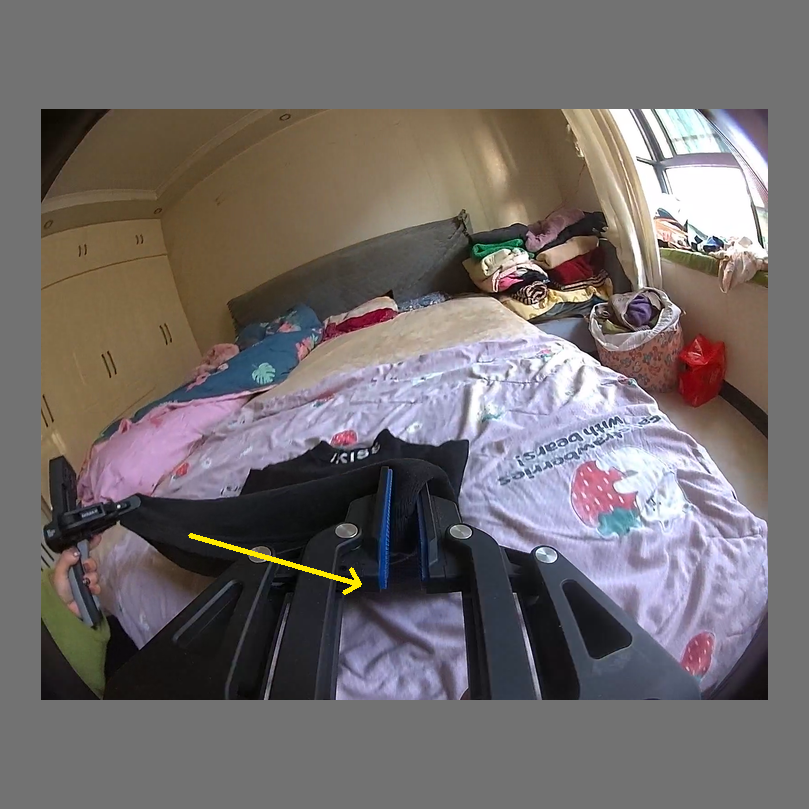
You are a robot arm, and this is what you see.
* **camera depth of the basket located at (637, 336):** 918mm
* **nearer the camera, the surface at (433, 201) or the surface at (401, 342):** the surface at (401, 342)
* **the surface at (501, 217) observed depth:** 1834mm
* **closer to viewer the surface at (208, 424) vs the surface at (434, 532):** the surface at (434, 532)
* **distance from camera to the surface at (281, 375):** 1200mm
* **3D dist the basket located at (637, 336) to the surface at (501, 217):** 1583mm
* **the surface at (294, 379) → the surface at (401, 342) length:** 484mm
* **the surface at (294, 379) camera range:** 1145mm
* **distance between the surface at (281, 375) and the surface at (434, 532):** 1271mm
